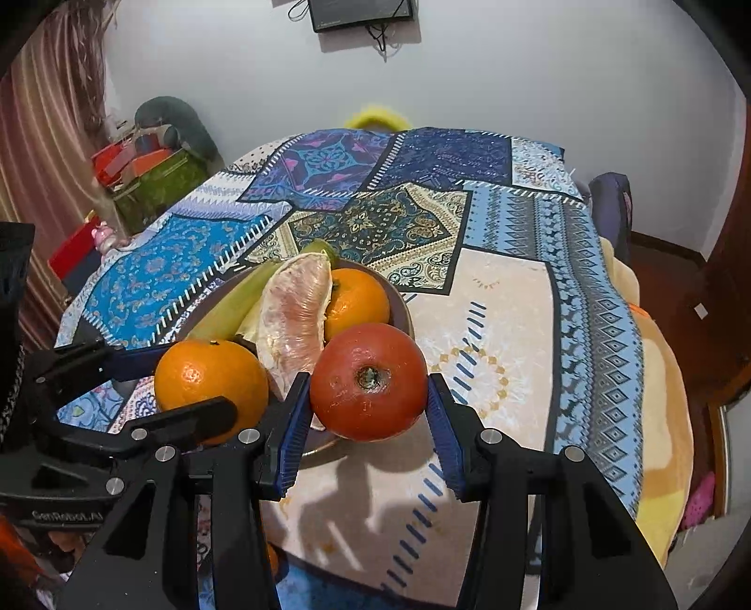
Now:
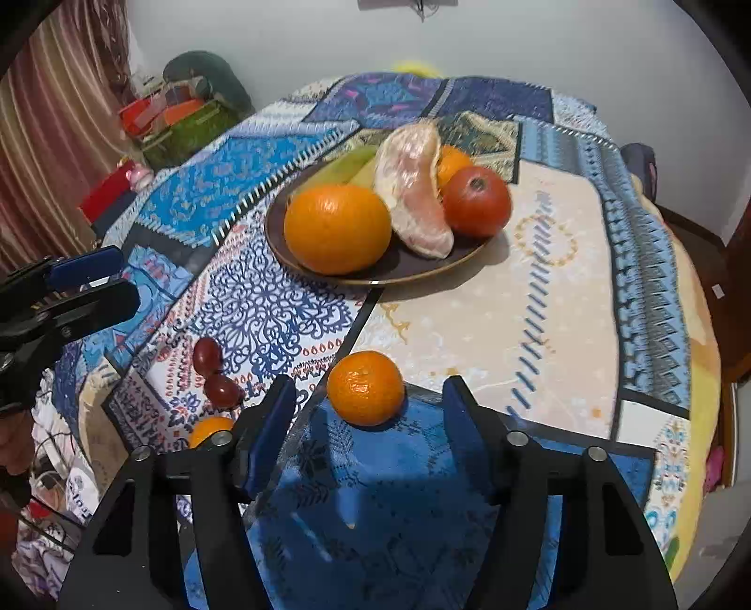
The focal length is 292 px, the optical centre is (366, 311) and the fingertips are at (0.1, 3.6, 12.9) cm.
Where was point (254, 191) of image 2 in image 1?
[178, 300]
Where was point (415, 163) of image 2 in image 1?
[299, 311]
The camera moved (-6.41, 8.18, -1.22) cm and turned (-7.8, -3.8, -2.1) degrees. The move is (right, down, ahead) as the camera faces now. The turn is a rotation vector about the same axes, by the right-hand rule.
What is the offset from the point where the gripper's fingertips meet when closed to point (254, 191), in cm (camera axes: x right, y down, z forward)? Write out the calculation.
Same point in image 1: (178, 300)
Lens distortion: too large to triangulate
Estimated depth ~ 28.0 cm
Right of the camera ~ -12.2 cm
Down from the camera ~ -13.0 cm
From the fingertips = (right, down, depth) - fingertips = (-12.2, -13.0, 28.0) - (0.1, 3.6, 12.9) = (-12.3, -16.6, 15.1) cm
Between the fingers? no
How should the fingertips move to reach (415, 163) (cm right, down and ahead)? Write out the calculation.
Same point in image 1: (299, 311)
Lens distortion: too large to triangulate
Estimated depth ~ 18.6 cm
Right of the camera ~ 3.4 cm
Down from the camera ~ -10.5 cm
From the fingertips = (right, down, depth) - fingertips = (3.4, -10.5, 18.6) - (0.1, 3.6, 12.9) = (3.3, -14.1, 5.7) cm
Between the fingers? no
